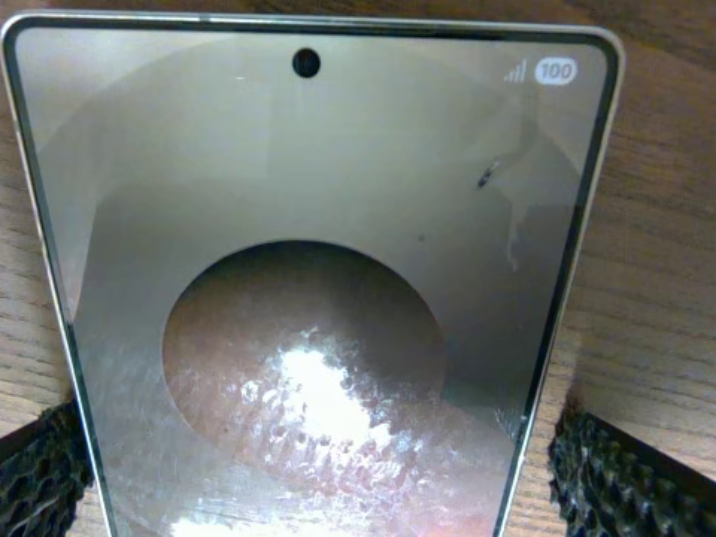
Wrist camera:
What's the distance to the spot at pixel (658, 257) from the camera position? 82 mm
How far off is the spot at pixel (609, 26) from whoever took this picture? 68 mm
Is the spot at pixel (451, 249) at less than 35 mm from the camera? No
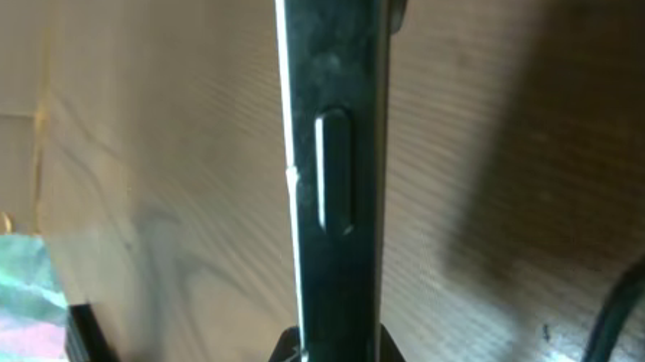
What's the distance to the spot at pixel (188, 100) from the camera position? 324 mm
How far off is the spot at pixel (155, 85) from whoever took this picture? 373 mm
Is the spot at pixel (439, 95) at less than 400 mm from the camera? Yes
